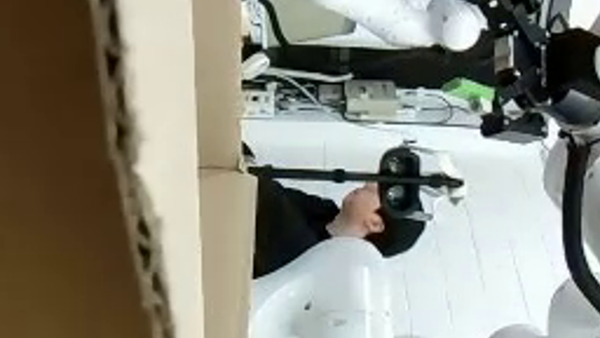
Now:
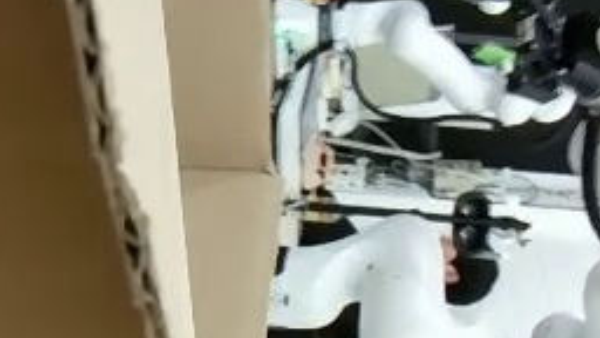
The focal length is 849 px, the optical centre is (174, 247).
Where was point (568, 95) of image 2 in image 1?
[554, 125]
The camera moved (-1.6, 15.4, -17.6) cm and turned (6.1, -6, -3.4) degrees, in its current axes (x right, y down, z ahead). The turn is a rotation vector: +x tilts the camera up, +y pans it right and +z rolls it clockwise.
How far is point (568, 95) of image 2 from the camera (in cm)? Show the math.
Match in image 1: (554, 125)
Lens distortion: too large to triangulate
Depth ≈ 85.8 cm
